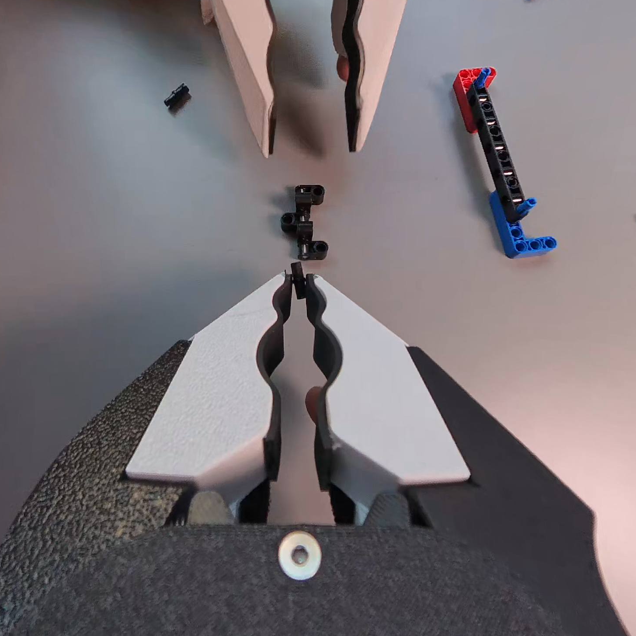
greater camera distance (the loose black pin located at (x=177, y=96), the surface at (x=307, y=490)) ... loose black pin located at (x=177, y=96)
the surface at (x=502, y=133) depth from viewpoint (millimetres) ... 192
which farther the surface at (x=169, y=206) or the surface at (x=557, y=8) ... surface at (x=557, y=8)
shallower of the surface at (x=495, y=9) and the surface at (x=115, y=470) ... surface at (x=115, y=470)
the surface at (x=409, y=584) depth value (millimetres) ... 49
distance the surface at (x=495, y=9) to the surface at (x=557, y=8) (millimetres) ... 43
